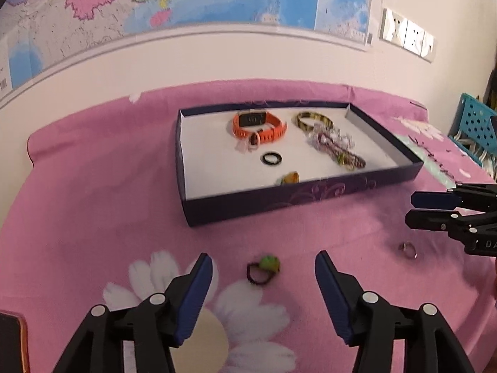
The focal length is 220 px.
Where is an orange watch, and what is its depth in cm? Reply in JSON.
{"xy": [254, 117], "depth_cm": 28.7}
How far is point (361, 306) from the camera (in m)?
0.07
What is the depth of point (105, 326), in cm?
5.2
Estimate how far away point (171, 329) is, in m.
0.06
